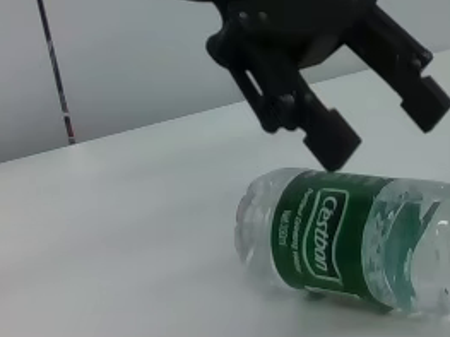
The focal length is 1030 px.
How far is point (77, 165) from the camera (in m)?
0.820
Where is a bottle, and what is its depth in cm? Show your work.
Location: (413, 247)
Endpoints: (412, 311), (424, 181)
Size in the image = sqrt((424 - 412)^2 + (311 - 181)^2) = 131 px
Physical size ≈ 6.0 cm
Depth = focal length * physical size / size in the image = 1030 * 6.0 / 131 = 47.2 cm
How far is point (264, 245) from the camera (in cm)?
51.6
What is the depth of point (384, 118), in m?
0.816
